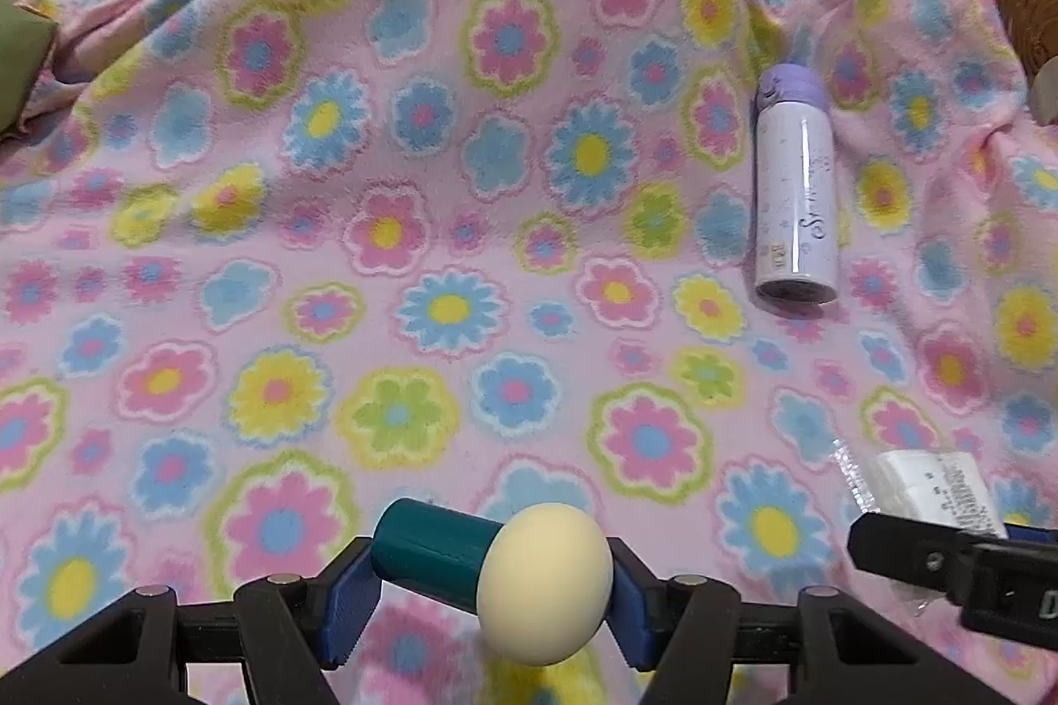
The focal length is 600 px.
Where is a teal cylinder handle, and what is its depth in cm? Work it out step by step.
Location: (434, 553)
Edge pixels: (418, 593), (444, 508)
Size in the image = sqrt((444 - 418)^2 + (593 - 508)^2) = 89 px
Actual size ≈ 2.1 cm
Distance = focal length * actual size / size in the image = 600 * 2.1 / 89 = 14.2 cm
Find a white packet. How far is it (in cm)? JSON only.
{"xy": [931, 487], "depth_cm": 15.7}
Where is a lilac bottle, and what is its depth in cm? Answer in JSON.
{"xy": [794, 192], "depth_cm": 37.3}
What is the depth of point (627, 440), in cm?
30.5
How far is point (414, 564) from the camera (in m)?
0.132
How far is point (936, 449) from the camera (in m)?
0.312
